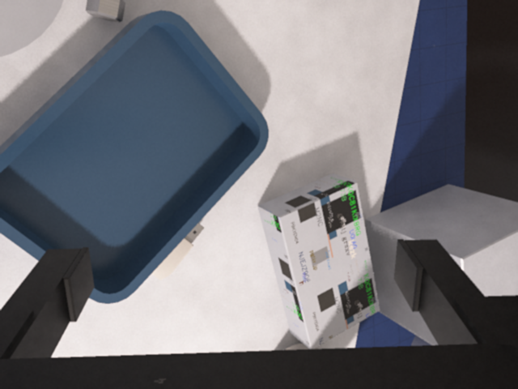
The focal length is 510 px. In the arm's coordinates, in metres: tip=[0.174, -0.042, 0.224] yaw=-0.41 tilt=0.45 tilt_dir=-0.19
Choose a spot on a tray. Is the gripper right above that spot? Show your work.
Tray: at (129, 154)
Going straight down, the gripper lands at: (127, 172)
Gap right in the picture: about 0.002 m
Gap up in the picture: about 0.011 m
Picture right, in the arm's axes = (cos(yaw), sin(yaw)) = (cos(-0.41), sin(-0.41)) = (0.917, -0.399)
Picture up, in the arm's axes = (-sin(yaw), cos(yaw)) = (0.399, 0.917)
Move = gap right * picture right + gap up * picture up = 0.002 * (0.917, -0.399) + 0.011 * (0.399, 0.917) = (0.006, 0.009) m
Target = tip + move = (0.174, -0.042) + (0.006, 0.009) = (0.180, -0.033) m
Distance to move = sqrt(0.006^2 + 0.009^2) = 0.011 m
Lined up (within 0.02 m)? 0.011 < 0.02, so yes
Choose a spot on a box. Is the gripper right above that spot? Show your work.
Box: at (320, 258)
Going straight down, the gripper lands at: (127, 172)
Gap right in the picture: about 0.111 m
Gap up in the picture: about -0.063 m
Picture right, in the arm's axes = (cos(yaw), sin(yaw)) = (cos(-0.41), sin(-0.41)) = (0.917, -0.399)
Picture up, in the arm's axes = (-sin(yaw), cos(yaw)) = (0.399, 0.917)
Move = gap right * picture right + gap up * picture up = 0.111 * (0.917, -0.399) + (-0.063) * (0.399, 0.917) = (0.077, -0.102) m
Target = tip + move = (0.174, -0.042) + (0.077, -0.102) = (0.251, -0.144) m
Distance to move = sqrt(0.077^2 + (-0.102)^2) = 0.128 m
Lined up (within 0.02 m)? 0.128 >= 0.02, so no
